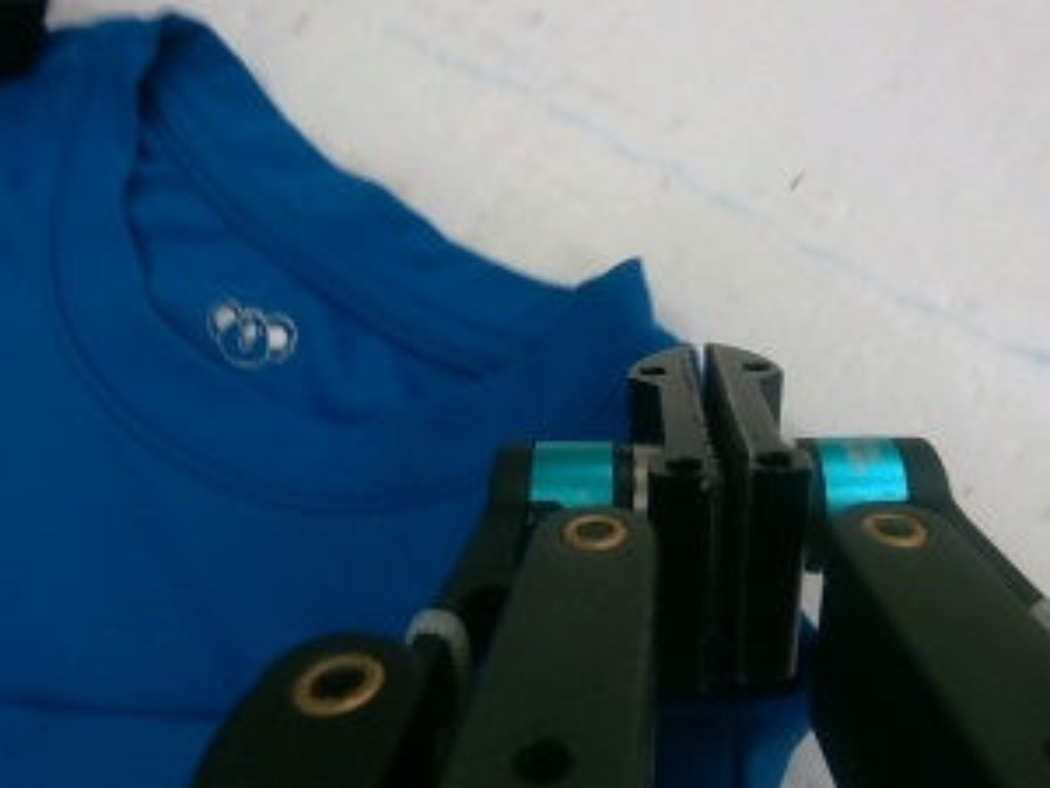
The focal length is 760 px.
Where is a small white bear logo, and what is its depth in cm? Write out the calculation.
Position in the image: (253, 334)
Edge pixels: (241, 364), (257, 310)
Size in the image = sqrt((257 - 241)^2 + (364 - 310)^2) = 56 px
Actual size: about 1.0 cm
Distance = focal length * actual size / size in the image = 760 * 1.0 / 56 = 13.6 cm
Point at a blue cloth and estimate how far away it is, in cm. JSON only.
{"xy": [211, 372], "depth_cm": 13.1}
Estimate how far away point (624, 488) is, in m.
0.085
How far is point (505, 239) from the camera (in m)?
0.147
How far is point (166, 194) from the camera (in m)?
0.152
